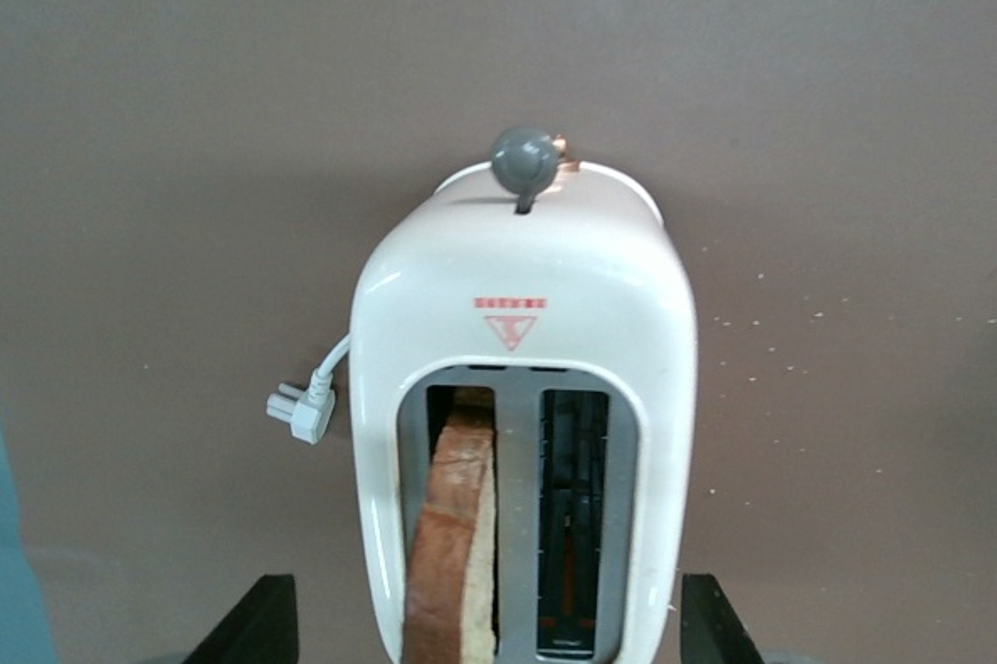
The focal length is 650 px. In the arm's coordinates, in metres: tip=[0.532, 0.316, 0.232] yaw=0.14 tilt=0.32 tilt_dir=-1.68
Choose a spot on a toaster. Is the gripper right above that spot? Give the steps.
Toaster: at (527, 316)
Going straight down, the gripper lands at: (521, 422)
Gap right in the image ~ 0.004 m
Gap up in the image ~ 0.044 m
Image right, in the arm's axes = (cos(yaw), sin(yaw)) = (cos(0.14), sin(0.14)) = (0.990, 0.140)
Image up, in the arm's axes = (-sin(yaw), cos(yaw)) = (-0.140, 0.990)
Move = gap right * image right + gap up * image up = 0.004 * (0.990, 0.140) + 0.044 * (-0.140, 0.990) = (-0.002, 0.044) m
Target = tip + move = (0.532, 0.316) + (-0.002, 0.044) = (0.530, 0.360) m
Length of the move = sqrt((-0.002)**2 + 0.044**2) = 0.044 m
Lined up (within 0.02 m)? 0.044 >= 0.02, so no
